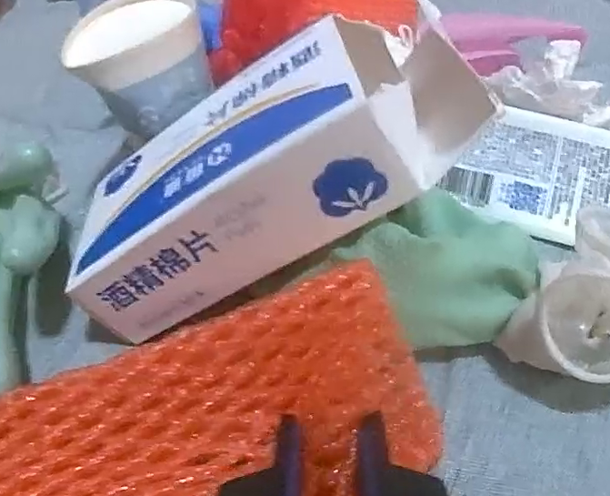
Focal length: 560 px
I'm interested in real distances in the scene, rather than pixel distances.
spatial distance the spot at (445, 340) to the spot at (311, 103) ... 70 millimetres.
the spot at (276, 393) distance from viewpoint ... 117 millimetres.
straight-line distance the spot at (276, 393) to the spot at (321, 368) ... 12 millimetres.
